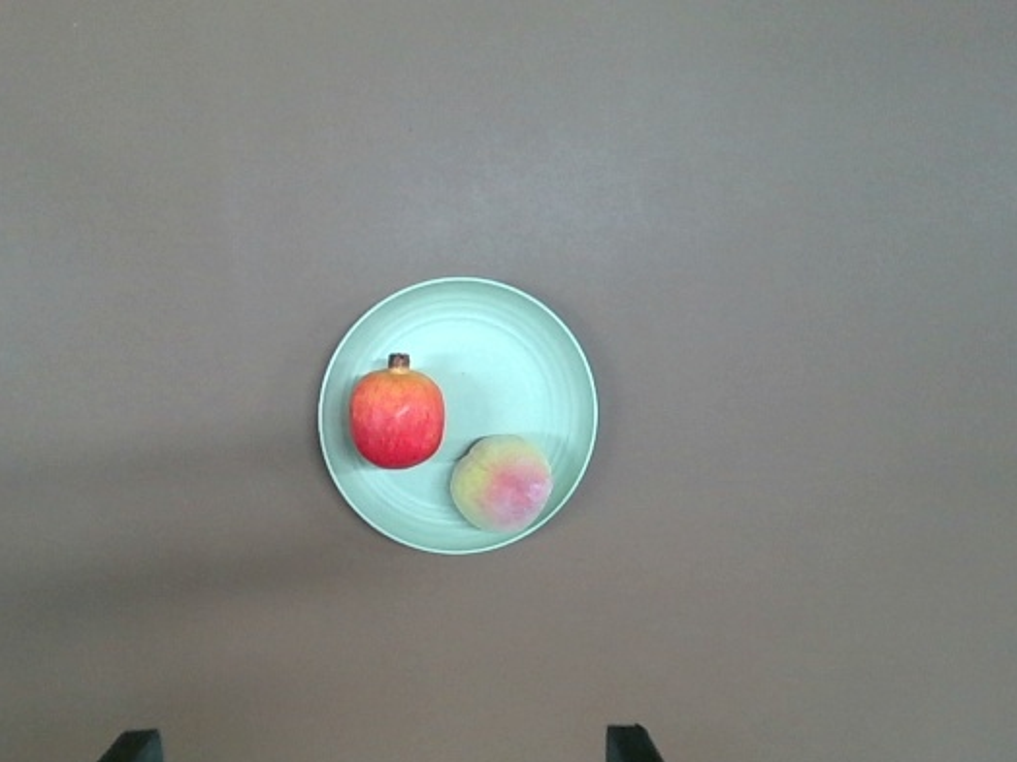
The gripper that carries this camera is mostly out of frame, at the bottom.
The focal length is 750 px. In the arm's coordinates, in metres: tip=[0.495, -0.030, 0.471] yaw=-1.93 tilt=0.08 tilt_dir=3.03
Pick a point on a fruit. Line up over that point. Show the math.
Fruit: pixel (398, 402)
Going straight down, the gripper lands at: (403, 444)
Gap right in the picture ≈ -0.003 m
Gap up in the picture ≈ 0.031 m
Picture right, in the arm's axes = (cos(yaw), sin(yaw)) = (cos(-1.93), sin(-1.93)) = (-0.352, -0.936)
Picture up, in the arm's axes = (-sin(yaw), cos(yaw)) = (0.936, -0.352)
Move = gap right × picture right + gap up × picture up = -0.003 × (-0.352, -0.936) + 0.031 × (0.936, -0.352) = (0.030, -0.008) m
Target = tip + move = (0.495, -0.030) + (0.030, -0.008) = (0.525, -0.038) m
Length of the move = √(0.030² + (-0.008)²) = 0.031 m
Lined up before the move (within 0.02 m)? 0.031 ≥ 0.02, so no
